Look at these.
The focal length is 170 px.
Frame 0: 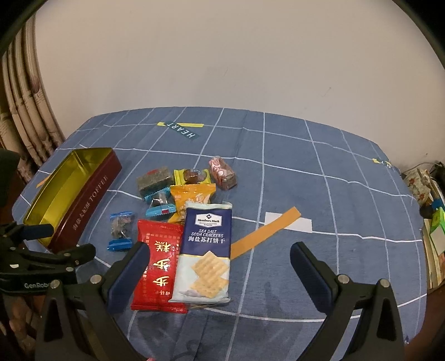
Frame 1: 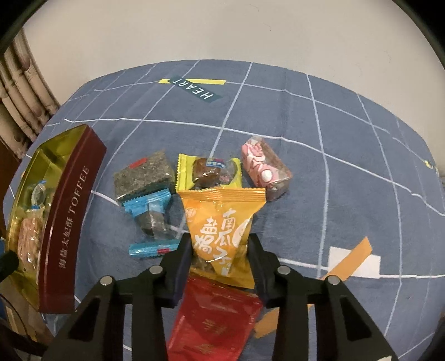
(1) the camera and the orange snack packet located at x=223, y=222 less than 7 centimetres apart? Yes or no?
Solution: No
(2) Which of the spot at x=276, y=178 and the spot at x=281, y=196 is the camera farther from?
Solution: The spot at x=281, y=196
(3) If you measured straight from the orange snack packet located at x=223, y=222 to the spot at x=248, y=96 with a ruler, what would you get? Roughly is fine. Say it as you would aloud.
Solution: Twenty centimetres
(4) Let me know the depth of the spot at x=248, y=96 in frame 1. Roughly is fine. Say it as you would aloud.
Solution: Twenty-three centimetres
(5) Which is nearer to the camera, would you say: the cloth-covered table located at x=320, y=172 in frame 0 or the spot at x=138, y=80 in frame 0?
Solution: The cloth-covered table located at x=320, y=172 in frame 0
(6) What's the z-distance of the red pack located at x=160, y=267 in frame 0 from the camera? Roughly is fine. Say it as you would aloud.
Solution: Seventeen centimetres
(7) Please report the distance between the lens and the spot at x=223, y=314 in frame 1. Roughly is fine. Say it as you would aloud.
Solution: Ten centimetres
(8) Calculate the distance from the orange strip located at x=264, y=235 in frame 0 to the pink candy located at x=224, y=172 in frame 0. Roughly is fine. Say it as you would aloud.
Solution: Eleven centimetres
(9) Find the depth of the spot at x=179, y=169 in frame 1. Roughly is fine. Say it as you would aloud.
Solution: Fifteen centimetres
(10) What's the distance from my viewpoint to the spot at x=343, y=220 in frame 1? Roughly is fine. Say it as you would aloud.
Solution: Thirteen centimetres
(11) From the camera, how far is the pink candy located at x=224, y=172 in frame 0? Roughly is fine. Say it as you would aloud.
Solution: Twenty-five centimetres
